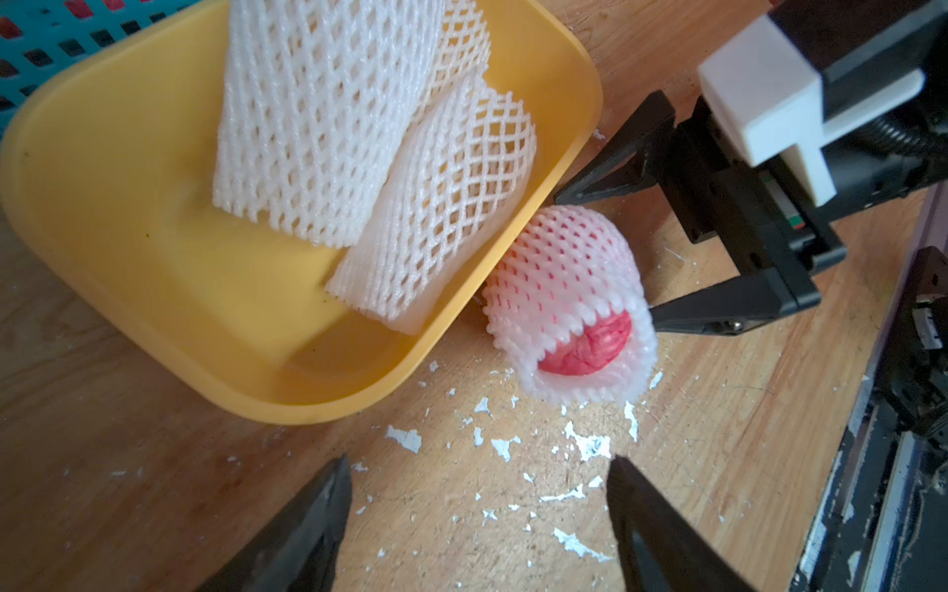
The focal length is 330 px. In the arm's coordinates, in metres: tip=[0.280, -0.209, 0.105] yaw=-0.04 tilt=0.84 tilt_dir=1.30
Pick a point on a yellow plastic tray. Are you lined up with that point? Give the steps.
Yellow plastic tray: at (209, 286)
Spot straight below the gripper: (438, 445)
Offset right in the picture ≈ -0.119 m
Offset up in the picture ≈ 0.070 m
Picture right, in the arm's axes = (cos(yaw), sin(yaw)) = (cos(-0.04), sin(-0.04)) = (0.999, -0.040)
Picture up, in the arm's axes = (-sin(yaw), cos(yaw)) = (0.040, 0.999)
Move = offset right × picture right + offset up × picture up = -0.119 × (0.999, -0.040) + 0.070 × (0.040, 0.999) = (-0.116, 0.075) m
Goal = tip + move = (0.280, -0.209) + (-0.116, 0.075) = (0.164, -0.134) m
Distance to move = √((-0.116)² + 0.075²) = 0.138 m
Lined up (within 0.02 m)? 0.138 ≥ 0.02, so no
